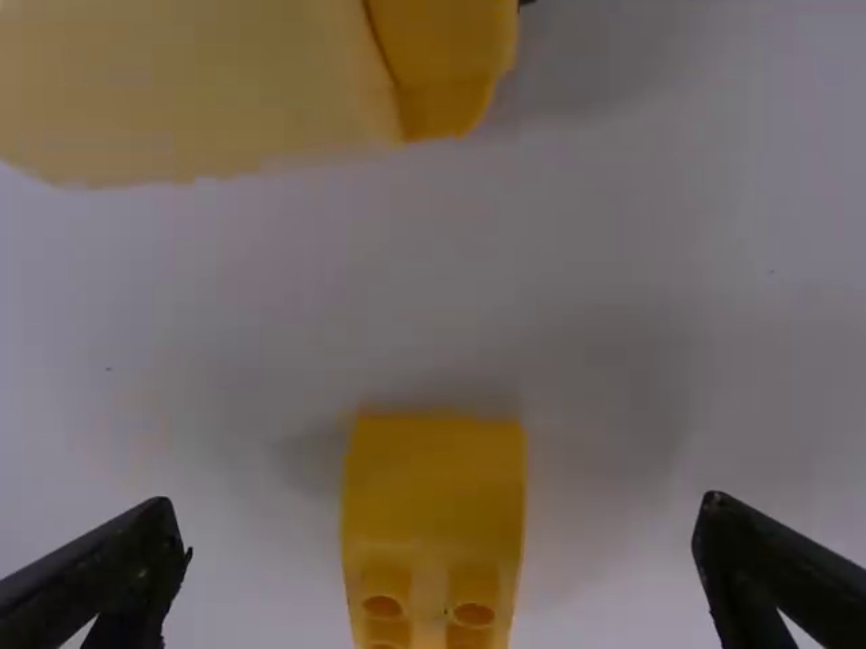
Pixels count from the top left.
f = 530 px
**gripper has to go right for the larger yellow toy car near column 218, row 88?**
no

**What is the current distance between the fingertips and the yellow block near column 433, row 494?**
approximately 0.014 m

